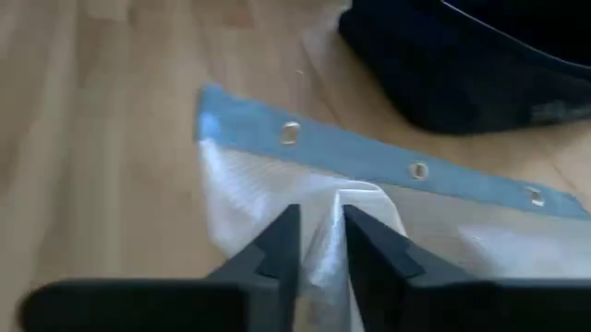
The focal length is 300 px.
From where the picture was taken, the spot at (90, 79) is about 23.9 centimeters away.
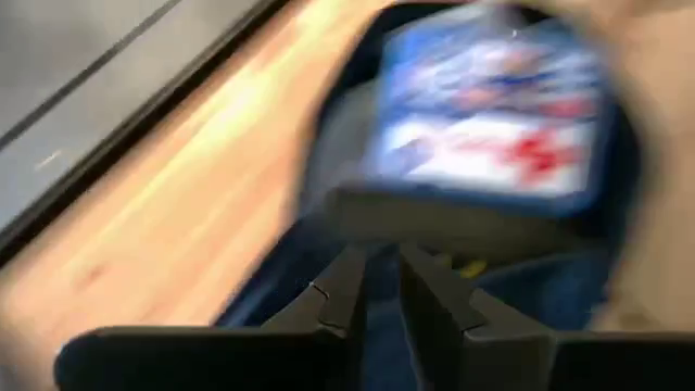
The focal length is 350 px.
From where the picture was taken, the spot at (356, 70) is about 30.5 centimeters away.
